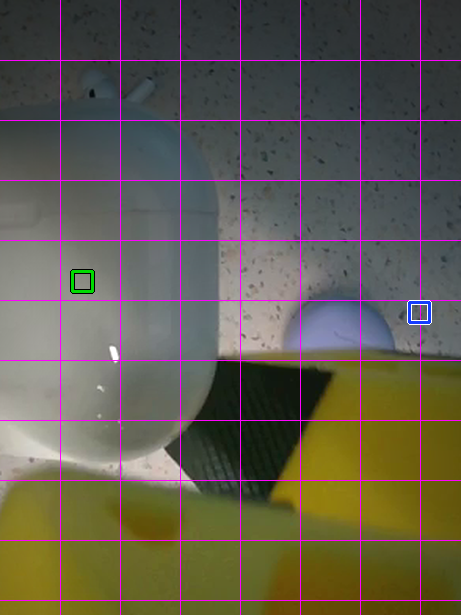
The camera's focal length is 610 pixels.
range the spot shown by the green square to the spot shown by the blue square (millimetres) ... 254
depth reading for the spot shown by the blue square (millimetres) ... 297
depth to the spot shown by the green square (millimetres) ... 65
